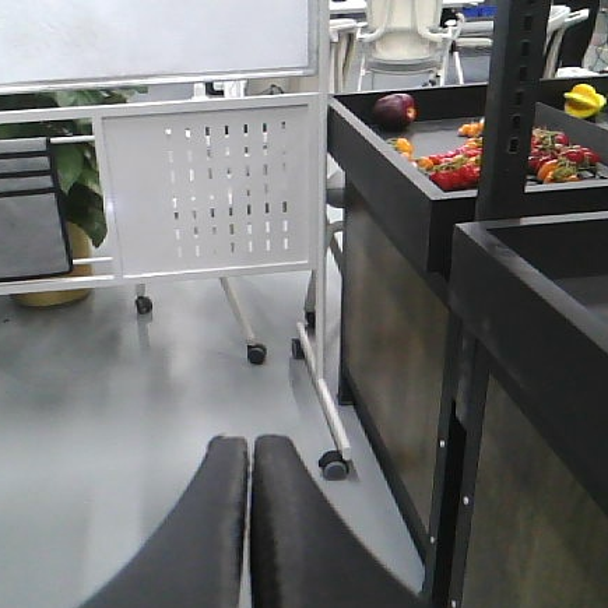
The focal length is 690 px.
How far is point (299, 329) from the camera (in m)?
1.99
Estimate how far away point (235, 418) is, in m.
1.77
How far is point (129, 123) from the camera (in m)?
1.38
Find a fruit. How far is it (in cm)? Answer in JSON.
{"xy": [396, 108], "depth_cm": 144.0}
